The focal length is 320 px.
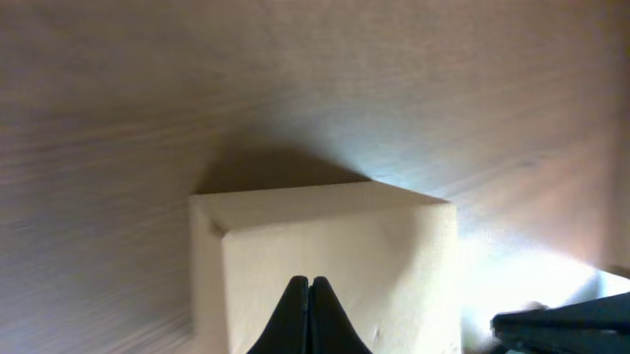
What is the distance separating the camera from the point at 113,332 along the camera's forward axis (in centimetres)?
24.1

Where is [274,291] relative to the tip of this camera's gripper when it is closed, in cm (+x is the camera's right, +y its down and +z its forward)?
(-2.4, 3.4, 9.3)

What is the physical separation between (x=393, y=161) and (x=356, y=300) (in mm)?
187

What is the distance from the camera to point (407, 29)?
1.095 ft

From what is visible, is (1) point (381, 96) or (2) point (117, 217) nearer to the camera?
(2) point (117, 217)

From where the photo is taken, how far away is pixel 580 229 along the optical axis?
0.714 m

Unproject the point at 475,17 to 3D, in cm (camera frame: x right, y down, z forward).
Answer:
(19.5, -19.7, 38.7)

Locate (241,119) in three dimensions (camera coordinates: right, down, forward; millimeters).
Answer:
(-61, -48, 261)

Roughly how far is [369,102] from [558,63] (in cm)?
40.7

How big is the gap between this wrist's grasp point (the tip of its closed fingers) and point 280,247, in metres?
0.098

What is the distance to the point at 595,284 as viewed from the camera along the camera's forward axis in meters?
0.842

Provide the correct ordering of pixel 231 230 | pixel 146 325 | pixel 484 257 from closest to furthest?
pixel 231 230
pixel 146 325
pixel 484 257

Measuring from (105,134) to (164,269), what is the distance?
0.112m

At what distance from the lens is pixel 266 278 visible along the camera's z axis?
18.6cm

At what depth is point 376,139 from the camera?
342mm

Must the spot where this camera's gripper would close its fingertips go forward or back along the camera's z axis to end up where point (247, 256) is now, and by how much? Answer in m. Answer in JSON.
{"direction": "forward", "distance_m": 0.086}

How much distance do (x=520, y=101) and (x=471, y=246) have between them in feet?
0.759

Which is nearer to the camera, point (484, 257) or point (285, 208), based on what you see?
point (285, 208)

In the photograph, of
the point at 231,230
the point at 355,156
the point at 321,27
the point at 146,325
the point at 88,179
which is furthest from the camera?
the point at 355,156

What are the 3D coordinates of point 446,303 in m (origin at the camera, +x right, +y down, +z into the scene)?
(0.107, 0.103, 0.261)

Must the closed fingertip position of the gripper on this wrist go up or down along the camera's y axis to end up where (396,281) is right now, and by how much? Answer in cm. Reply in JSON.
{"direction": "down", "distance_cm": 4.2}

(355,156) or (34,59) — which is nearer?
(34,59)

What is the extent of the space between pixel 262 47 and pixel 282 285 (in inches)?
7.26

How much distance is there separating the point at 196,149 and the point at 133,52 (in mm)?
77

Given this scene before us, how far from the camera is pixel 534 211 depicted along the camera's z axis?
0.577 m

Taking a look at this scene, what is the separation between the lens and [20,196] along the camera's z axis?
0.197 metres

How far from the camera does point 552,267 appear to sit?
674 millimetres
